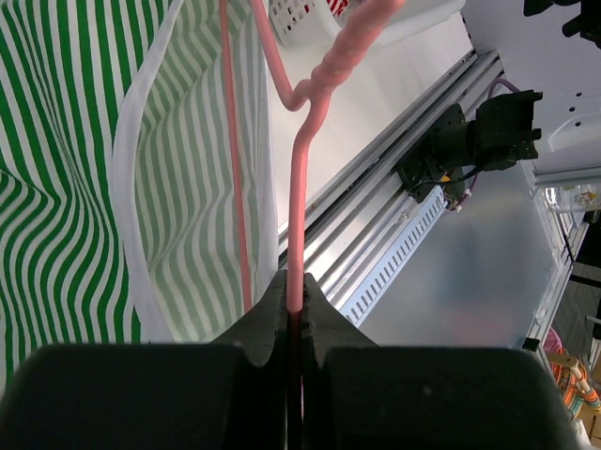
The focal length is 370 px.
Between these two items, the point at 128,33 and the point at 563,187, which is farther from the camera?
the point at 563,187

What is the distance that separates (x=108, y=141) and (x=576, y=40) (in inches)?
29.97

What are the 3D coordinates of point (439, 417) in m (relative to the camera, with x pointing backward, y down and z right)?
(-0.030, 0.016, 0.011)

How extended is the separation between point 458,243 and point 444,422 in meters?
0.62

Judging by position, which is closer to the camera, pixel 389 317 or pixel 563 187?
pixel 389 317

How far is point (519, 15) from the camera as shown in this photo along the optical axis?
0.65 metres

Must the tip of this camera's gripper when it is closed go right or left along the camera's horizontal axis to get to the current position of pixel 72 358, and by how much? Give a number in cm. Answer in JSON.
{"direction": "left", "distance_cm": 1.9}

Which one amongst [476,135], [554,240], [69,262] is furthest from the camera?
[554,240]

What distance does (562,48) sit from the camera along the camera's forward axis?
25.21 inches

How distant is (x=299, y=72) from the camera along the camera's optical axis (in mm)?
412

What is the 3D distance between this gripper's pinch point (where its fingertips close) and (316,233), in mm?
273

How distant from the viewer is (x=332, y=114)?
0.44m

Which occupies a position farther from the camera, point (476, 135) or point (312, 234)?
point (476, 135)

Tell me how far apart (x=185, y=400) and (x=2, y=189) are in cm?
29.3

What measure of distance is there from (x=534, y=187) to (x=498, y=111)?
44.0 cm

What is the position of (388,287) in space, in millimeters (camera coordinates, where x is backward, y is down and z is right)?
(-492, 79, 116)

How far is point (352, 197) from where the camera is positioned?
45.9 centimetres

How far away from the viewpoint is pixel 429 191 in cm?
54.4

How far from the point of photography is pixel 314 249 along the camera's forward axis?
16.45 inches

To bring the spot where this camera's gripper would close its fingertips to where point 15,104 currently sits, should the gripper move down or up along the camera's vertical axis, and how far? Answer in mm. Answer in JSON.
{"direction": "up", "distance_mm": 101}

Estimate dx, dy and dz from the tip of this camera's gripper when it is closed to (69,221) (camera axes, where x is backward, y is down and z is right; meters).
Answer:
(-0.098, -0.024, -0.157)

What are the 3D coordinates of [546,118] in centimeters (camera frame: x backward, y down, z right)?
(-43.2, -13.1, 29.1)

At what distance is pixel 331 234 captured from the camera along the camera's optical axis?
0.43 m

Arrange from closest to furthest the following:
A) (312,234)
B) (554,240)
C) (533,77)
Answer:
(312,234), (533,77), (554,240)

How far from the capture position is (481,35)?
27.75 inches

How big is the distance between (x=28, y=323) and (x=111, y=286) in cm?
7.1

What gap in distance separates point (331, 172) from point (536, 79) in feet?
1.76
